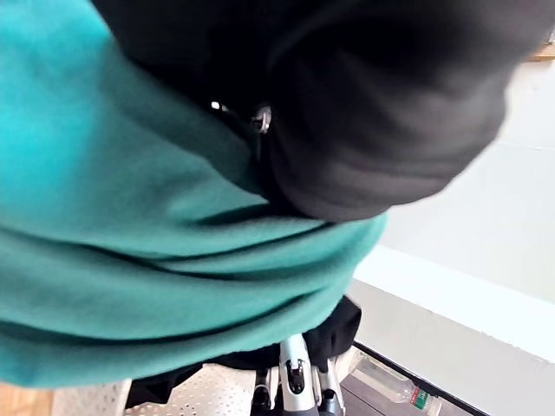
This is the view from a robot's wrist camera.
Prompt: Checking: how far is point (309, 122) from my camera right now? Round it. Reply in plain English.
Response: In this image, the depth of point (309, 122) is roughly 6 centimetres.

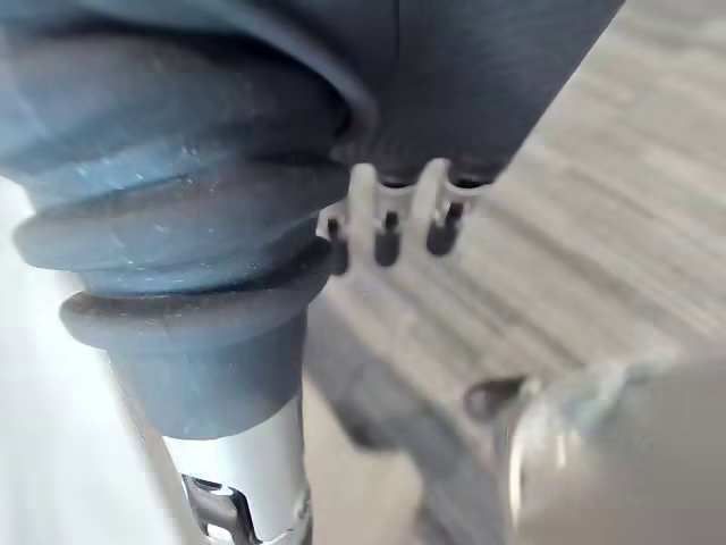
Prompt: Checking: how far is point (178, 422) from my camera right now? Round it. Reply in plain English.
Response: In this image, the depth of point (178, 422) is roughly 7 centimetres.

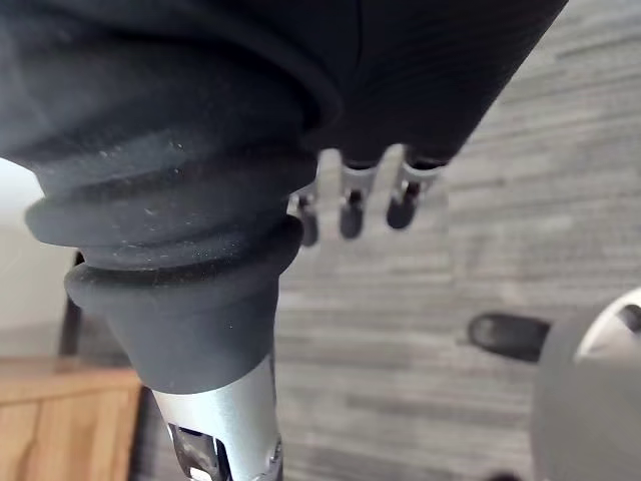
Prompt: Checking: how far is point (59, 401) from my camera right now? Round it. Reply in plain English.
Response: In this image, the depth of point (59, 401) is roughly 48 centimetres.

